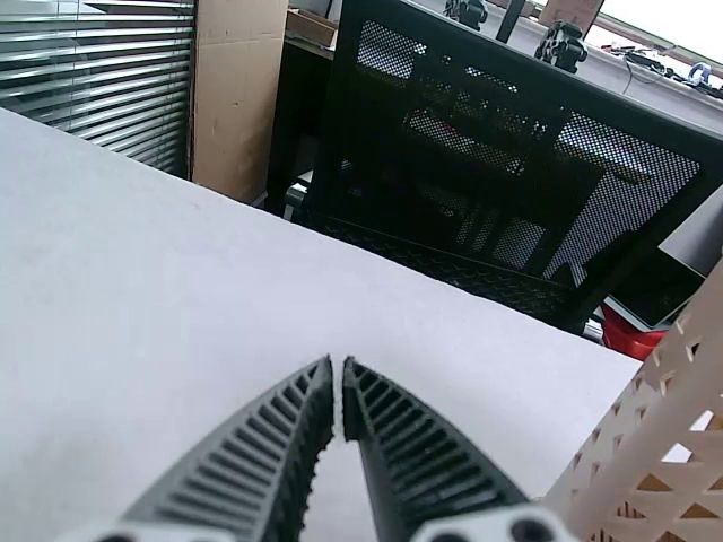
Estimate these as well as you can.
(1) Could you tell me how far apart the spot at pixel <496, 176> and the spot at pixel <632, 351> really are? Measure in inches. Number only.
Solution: 35.6
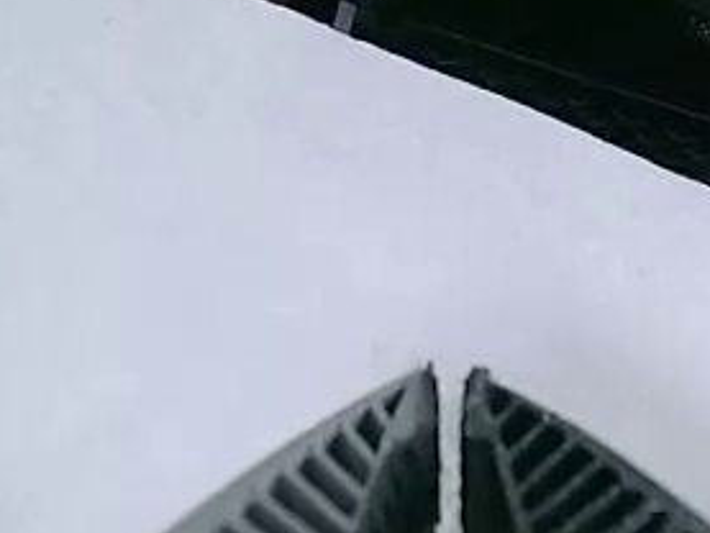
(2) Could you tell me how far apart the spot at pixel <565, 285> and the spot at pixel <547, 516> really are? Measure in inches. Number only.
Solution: 9.0
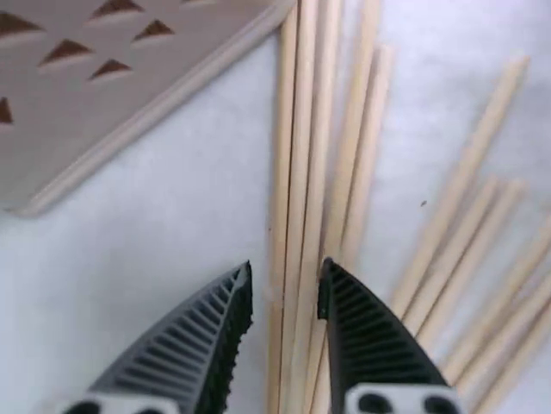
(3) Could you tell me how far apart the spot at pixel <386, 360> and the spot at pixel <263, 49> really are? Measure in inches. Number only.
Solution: 4.3
